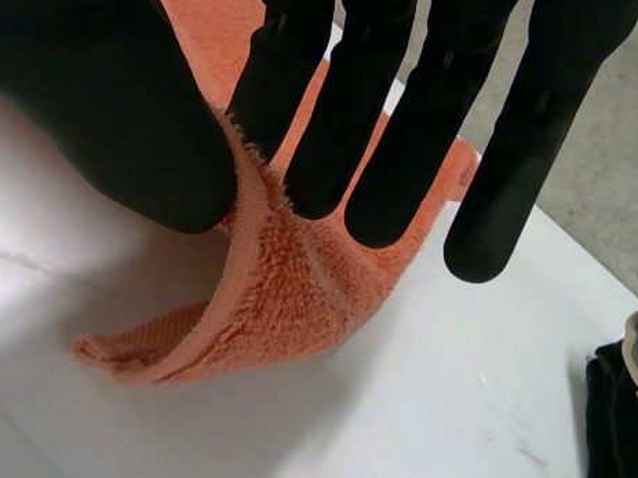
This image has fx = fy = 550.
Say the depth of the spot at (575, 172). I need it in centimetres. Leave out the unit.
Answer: 56.2
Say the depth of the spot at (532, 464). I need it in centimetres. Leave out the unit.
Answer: 23.4
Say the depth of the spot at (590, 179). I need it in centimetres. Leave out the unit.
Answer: 55.8
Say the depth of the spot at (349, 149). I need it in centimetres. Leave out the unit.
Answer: 13.6
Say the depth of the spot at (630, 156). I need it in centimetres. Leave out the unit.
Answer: 53.5
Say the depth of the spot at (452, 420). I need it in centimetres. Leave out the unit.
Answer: 22.4
